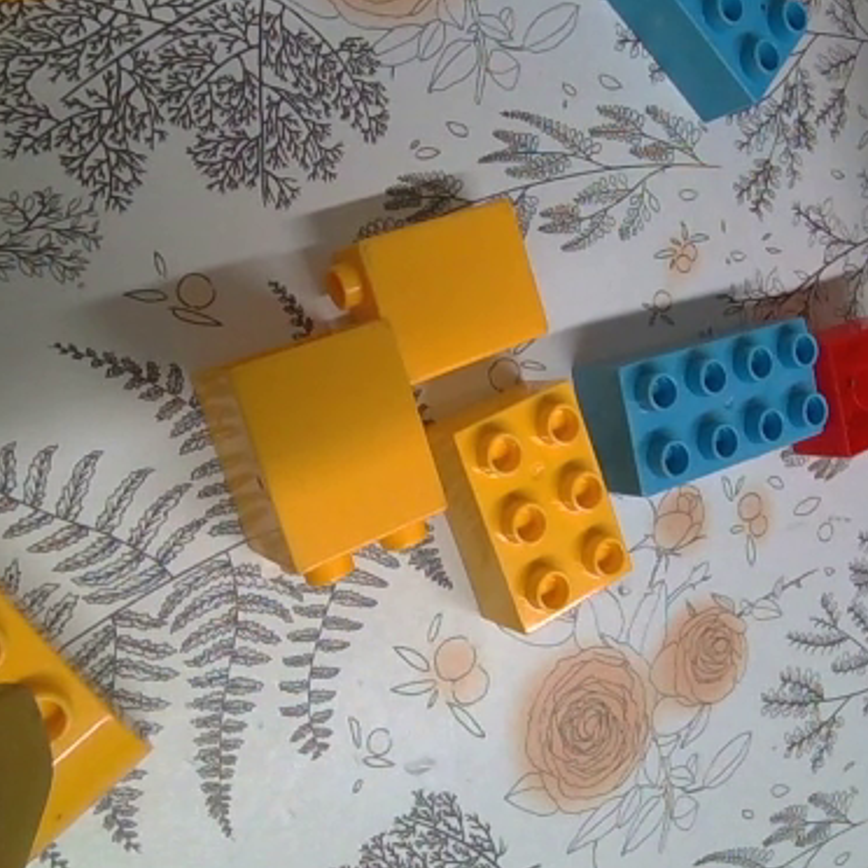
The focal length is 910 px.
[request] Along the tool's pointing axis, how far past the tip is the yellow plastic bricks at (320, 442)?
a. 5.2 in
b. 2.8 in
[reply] b
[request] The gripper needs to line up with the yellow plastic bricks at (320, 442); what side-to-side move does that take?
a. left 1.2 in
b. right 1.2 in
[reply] a
